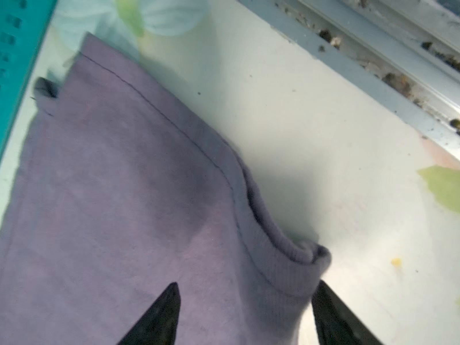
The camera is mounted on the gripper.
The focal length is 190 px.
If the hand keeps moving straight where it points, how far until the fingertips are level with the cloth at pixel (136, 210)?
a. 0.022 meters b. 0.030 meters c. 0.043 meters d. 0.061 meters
c. 0.043 meters
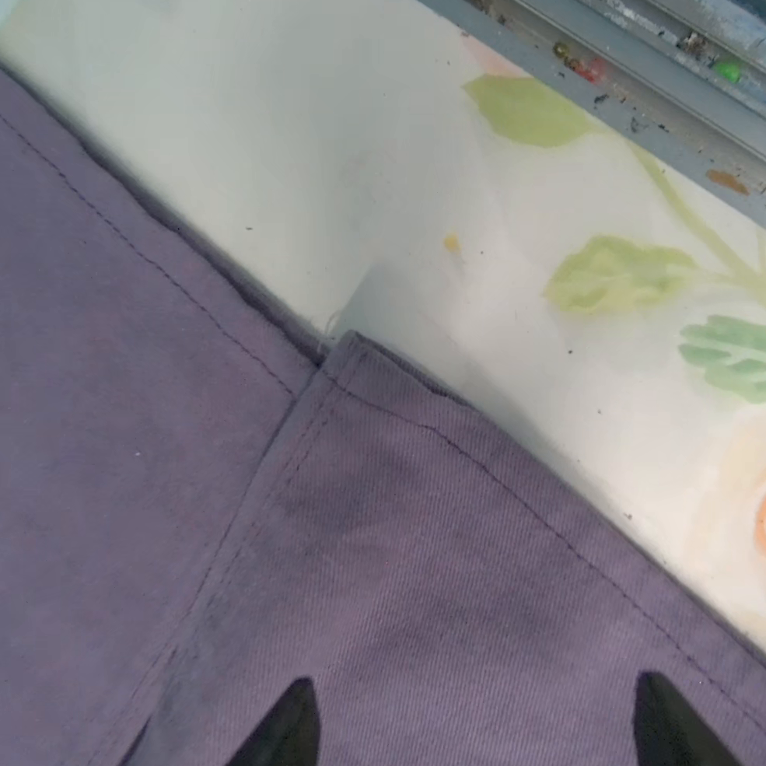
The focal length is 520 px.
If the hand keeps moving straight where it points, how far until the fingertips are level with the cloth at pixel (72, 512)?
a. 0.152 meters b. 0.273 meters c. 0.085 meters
c. 0.085 meters
